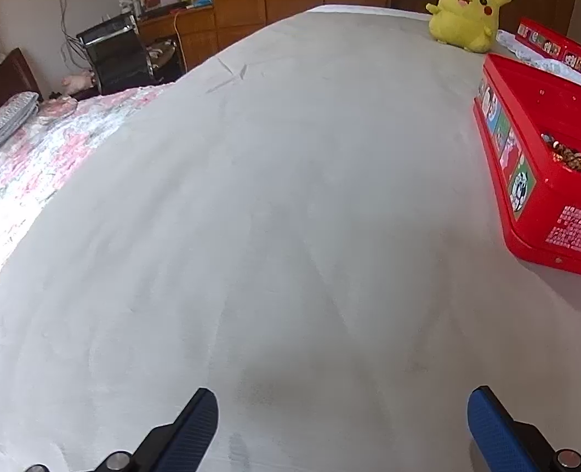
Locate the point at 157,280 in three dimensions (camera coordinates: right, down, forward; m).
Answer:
(-0.077, 0.023, 0.180)

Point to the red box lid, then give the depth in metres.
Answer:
[578,57], 0.415 metres

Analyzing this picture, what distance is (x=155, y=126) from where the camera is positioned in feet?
1.067

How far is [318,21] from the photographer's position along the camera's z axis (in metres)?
0.650

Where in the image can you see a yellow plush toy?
(465, 11)

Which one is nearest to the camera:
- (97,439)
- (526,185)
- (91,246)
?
(97,439)

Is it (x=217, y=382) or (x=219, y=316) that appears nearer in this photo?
(x=217, y=382)

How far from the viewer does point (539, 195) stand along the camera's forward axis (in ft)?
0.459

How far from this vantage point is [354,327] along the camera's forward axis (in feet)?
0.485

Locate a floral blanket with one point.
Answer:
(3, 180)

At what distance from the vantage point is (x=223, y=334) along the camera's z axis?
5.99 inches

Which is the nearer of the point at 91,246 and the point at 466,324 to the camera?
the point at 466,324

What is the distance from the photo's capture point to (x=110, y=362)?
0.148 metres

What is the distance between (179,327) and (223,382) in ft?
0.129

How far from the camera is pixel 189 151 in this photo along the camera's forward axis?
274 millimetres

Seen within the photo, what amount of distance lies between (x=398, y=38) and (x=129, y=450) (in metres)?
0.666

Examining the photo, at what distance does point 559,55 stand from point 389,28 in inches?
13.90

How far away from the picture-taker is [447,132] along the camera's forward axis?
0.265 metres

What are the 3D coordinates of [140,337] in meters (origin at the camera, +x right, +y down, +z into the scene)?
(-0.079, 0.048, 0.156)

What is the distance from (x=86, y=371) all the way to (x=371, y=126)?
27.1cm
